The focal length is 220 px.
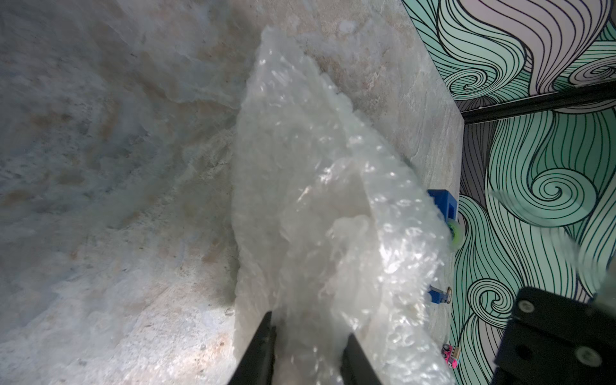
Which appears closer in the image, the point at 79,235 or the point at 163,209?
the point at 79,235

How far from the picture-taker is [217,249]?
0.15m

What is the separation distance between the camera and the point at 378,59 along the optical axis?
11.68 inches

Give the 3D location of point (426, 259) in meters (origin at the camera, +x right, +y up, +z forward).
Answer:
(0.053, -0.025, 0.093)

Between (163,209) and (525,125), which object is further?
(525,125)

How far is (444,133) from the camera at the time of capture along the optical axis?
0.52 m

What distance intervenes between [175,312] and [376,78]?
325 millimetres

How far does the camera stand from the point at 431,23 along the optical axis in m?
0.42

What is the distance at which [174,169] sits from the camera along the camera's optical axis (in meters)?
0.13

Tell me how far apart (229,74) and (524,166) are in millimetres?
793

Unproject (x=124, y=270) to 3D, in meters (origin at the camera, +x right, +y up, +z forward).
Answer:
(-0.098, -0.038, 0.117)

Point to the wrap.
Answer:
[317,186]

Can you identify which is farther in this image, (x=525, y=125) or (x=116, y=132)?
(x=525, y=125)

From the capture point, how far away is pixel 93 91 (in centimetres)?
11.0

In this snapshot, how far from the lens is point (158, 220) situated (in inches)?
5.05

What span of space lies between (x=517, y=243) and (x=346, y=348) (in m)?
0.78

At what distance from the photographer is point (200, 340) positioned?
0.14 m

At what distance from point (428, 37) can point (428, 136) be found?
0.19 metres
